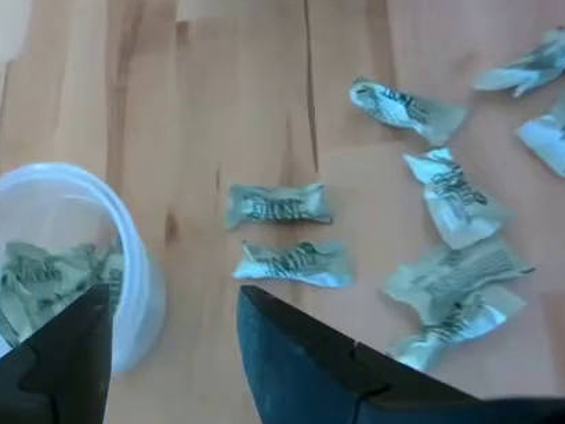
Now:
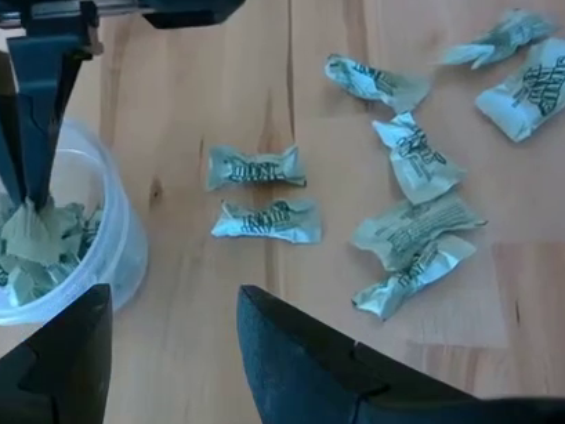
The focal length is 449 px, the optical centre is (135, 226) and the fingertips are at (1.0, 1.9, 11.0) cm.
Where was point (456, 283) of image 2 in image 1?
[501, 338]
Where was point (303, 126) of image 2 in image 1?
[327, 158]
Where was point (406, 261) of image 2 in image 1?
[446, 313]
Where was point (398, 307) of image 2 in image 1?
[438, 363]
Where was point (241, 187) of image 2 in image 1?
[262, 225]
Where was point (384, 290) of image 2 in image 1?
[423, 345]
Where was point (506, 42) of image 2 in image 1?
[550, 64]
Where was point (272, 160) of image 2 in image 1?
[296, 196]
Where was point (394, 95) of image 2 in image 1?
[427, 124]
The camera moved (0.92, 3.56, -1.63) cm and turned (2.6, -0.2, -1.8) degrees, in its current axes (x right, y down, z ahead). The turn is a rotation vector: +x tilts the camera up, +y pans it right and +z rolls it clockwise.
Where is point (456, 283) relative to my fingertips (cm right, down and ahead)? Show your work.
Match in image 1: (501, 338)
Lens distortion: small
With the camera's turn undone = (501, 338) rotated by (-2.6, 0.2, 1.8) degrees = (504, 372)
Shift in y = 372 - 283 = 89 px
Pixels from centre = 372 - 226 = 146 px
Depth = (focal length × move down - pixels from centre × move ahead) / shift = (449 × 3.56 - 146 × (-1.63)) / 89 = (1598.44 - (-237.98)) / 89 = 1836.42 / 89 = 20.6 cm
Right of the camera ≈ 14.9 cm
Down from the camera ≈ 2.7 cm
Offset = (right, down, depth) - fingertips = (14.9, 2.7, 20.6) - (1.0, 1.9, 11.0) = (13.9, 0.8, 9.6) cm
Between the fingers? no
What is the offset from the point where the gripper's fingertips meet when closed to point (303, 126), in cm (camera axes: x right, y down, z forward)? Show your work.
Match in image 1: (327, 158)
Lens distortion: small
With the camera's turn undone = (327, 158) rotated by (-2.6, 0.2, 1.8) degrees = (330, 185)
Shift in y = 185 - 126 = 59 px
Pixels from centre = 185 - 226 = -41 px
Depth = (focal length × move down - pixels from centre × move ahead) / shift = (449 × 3.56 - (-41) × (-1.63)) / 59 = (1598.44 - 66.83) / 59 = 1531.61 / 59 = 26.0 cm
Right of the camera = (x - centre x) × depth / focal length = (303 - 135) × 26.0 / 449 = 9.7 cm
Down from the camera = (y - centre y) × depth / focal length = (126 - 226) × 26.0 / 449 = -5.8 cm
Offset = (right, down, depth) - fingertips = (9.7, -5.8, 26.0) - (1.0, 1.9, 11.0) = (8.7, -7.7, 15.0) cm
Between the fingers? no
